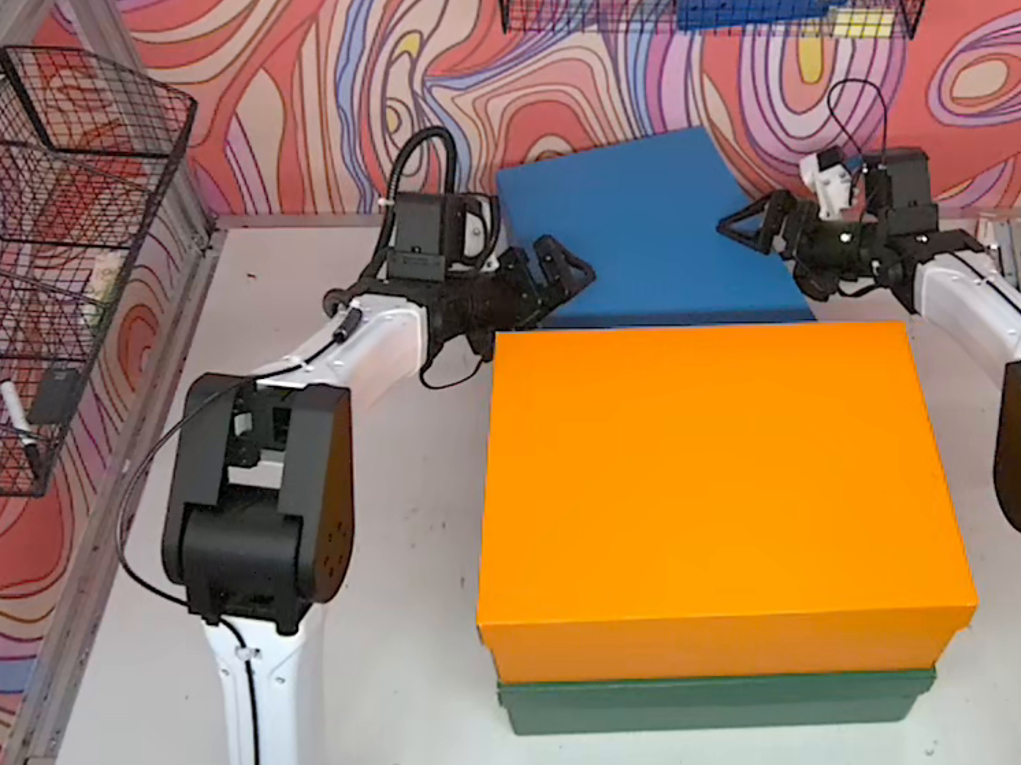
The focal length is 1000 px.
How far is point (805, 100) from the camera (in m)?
1.15
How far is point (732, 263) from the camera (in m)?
1.03
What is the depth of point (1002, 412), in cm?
71.8
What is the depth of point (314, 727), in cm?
64.1
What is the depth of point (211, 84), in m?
1.11
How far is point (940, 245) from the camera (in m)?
0.88
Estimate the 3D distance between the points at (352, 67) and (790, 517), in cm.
71.2
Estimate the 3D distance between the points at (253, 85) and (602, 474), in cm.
66.4
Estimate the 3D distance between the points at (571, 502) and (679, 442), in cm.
9.4
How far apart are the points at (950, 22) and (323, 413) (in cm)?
80.6
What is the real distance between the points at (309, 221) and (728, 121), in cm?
53.2
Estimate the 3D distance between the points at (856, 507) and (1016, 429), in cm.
12.4
